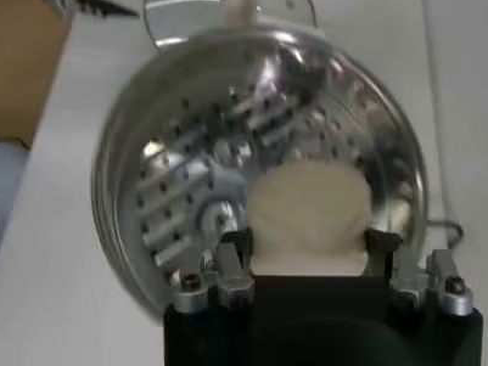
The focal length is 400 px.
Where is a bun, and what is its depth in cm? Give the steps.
Position in the image: (304, 214)
Endpoints: (248, 217), (371, 217)
Size in the image = 371 - 248 = 123 px
Physical size ≈ 7.2 cm
Distance = focal length × physical size / size in the image = 400 × 7.2 / 123 = 23.4 cm
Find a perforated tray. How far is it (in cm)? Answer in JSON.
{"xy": [183, 181], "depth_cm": 37.1}
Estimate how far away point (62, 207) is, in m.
0.504
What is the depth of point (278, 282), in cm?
16.0
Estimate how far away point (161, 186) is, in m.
0.365
